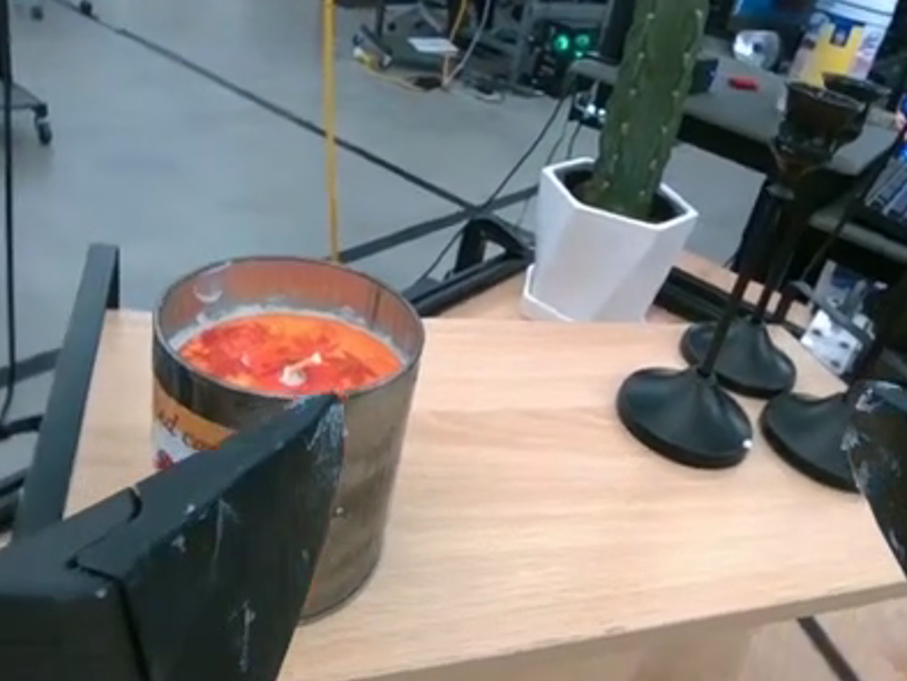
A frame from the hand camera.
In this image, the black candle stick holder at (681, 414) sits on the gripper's right.
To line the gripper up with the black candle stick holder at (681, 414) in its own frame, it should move 6.5 centimetres to the right and 12.3 centimetres down.
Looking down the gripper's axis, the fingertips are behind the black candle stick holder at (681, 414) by 21.3 centimetres.
